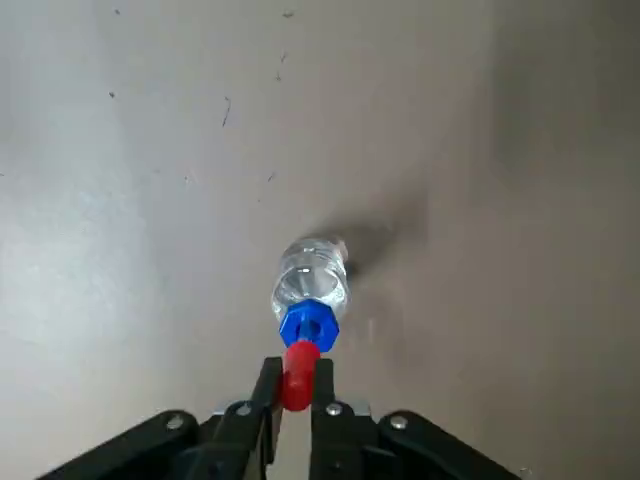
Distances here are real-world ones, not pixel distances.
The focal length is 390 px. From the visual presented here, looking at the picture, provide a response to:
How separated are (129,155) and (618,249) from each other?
415 mm

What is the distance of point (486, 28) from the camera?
275 mm

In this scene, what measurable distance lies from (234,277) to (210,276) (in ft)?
0.068

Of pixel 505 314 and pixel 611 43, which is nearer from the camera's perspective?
pixel 611 43

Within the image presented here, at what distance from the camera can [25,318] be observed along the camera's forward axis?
13.51 inches

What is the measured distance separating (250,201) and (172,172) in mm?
65

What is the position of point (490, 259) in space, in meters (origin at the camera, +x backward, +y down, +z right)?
(-0.334, 0.015, 0.146)

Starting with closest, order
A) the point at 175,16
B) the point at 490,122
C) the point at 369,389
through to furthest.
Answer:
the point at 175,16 < the point at 490,122 < the point at 369,389

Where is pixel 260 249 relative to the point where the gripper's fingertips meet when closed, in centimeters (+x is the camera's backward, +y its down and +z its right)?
(-17.1, -4.8, -4.3)

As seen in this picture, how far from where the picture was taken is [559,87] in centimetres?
29.0

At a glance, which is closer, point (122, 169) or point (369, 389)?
point (122, 169)

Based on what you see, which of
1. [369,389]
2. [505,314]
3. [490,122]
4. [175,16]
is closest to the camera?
[175,16]

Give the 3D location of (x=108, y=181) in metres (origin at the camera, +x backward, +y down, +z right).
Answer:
(-0.306, -0.048, -0.169)

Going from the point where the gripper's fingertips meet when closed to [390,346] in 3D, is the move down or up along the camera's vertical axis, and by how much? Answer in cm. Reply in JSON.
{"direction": "down", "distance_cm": 4.3}

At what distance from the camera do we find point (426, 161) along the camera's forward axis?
306mm

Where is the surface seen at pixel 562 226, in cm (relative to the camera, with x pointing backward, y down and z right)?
(-32.5, -1.3, 20.4)

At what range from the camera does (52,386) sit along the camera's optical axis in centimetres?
36.7

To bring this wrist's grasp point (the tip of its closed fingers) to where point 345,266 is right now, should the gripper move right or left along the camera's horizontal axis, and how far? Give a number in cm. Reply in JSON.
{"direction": "right", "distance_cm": 2.9}

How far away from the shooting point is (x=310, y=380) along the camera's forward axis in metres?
0.150

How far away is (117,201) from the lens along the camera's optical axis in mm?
311

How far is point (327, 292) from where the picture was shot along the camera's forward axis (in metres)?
0.265

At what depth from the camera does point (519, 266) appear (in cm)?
33.7

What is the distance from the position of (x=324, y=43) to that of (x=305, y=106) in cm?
4.5

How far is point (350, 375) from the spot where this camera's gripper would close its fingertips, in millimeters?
230

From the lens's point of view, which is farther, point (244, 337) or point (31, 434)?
point (31, 434)

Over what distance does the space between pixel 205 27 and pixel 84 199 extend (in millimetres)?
165
